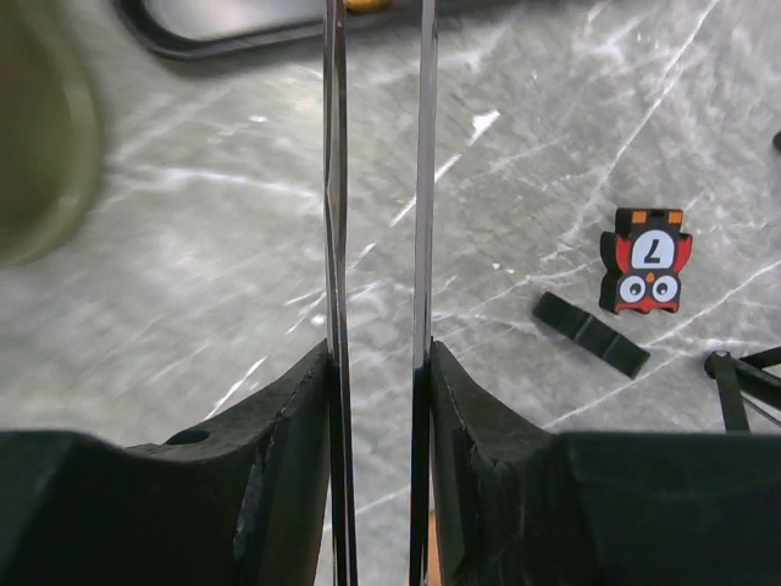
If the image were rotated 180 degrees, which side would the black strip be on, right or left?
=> Left.
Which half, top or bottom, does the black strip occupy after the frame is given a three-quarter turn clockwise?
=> Top.
